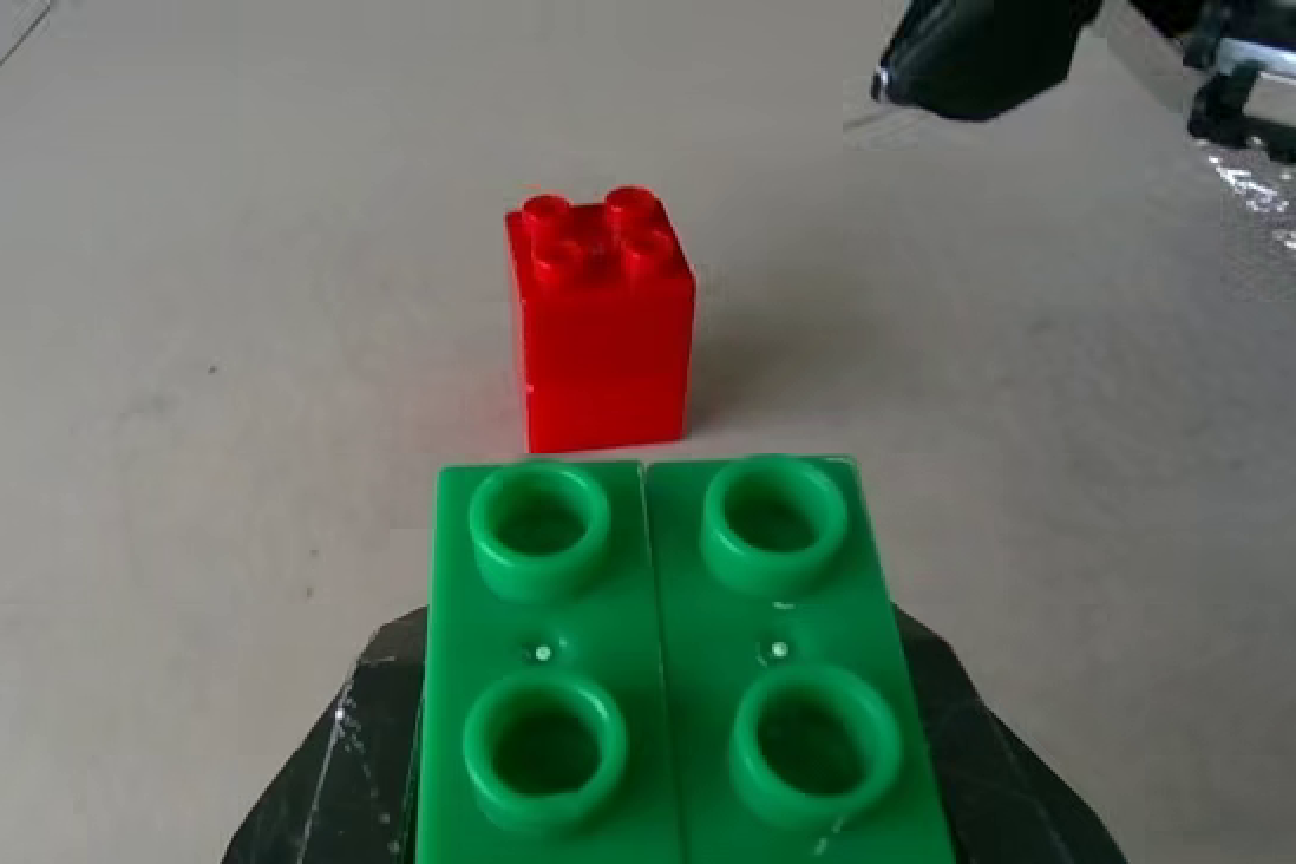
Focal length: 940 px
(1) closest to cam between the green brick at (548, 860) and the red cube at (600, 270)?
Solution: In the depth comparison of the green brick at (548, 860) and the red cube at (600, 270), the closer one is the green brick.
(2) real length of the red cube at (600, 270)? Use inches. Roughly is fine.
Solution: In the real world, the longest dimension of the red cube at (600, 270) is about 2in.
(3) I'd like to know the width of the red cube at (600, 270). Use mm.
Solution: Width-wise, the red cube at (600, 270) comes in at 31mm.
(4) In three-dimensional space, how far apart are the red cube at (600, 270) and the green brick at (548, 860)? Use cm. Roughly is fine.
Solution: A straight line from the red cube at (600, 270) to the green brick at (548, 860) would be 13cm long.
